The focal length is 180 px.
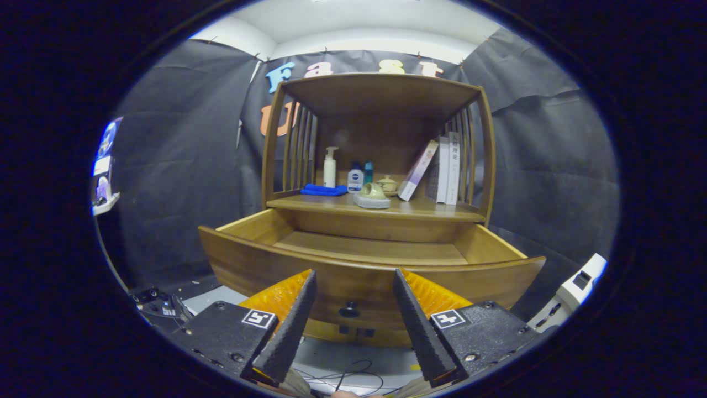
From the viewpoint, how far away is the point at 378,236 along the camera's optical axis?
484mm

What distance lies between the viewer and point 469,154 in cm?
43.6

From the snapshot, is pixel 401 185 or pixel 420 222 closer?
pixel 420 222

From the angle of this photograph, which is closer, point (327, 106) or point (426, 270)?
point (426, 270)

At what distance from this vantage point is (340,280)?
0.548 ft

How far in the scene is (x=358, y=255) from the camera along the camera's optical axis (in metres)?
0.391

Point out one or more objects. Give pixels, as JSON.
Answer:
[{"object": "countertop", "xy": [420, 209]}, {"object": "drawer", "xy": [364, 260]}]

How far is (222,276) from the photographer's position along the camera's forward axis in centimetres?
21.1

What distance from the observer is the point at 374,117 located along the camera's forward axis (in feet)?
2.168

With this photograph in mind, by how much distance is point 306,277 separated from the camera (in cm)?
12.6

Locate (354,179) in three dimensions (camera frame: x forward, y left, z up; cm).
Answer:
(69.3, 1.6, 9.4)

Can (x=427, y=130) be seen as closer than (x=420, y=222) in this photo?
No

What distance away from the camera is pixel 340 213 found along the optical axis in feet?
1.273

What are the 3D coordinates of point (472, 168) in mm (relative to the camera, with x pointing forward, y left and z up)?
(414, -317, 103)

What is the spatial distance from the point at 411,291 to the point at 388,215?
27.1 centimetres

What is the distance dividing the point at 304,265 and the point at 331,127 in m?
0.696

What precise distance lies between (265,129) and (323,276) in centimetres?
121.4

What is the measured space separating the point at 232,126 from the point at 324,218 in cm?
105.3
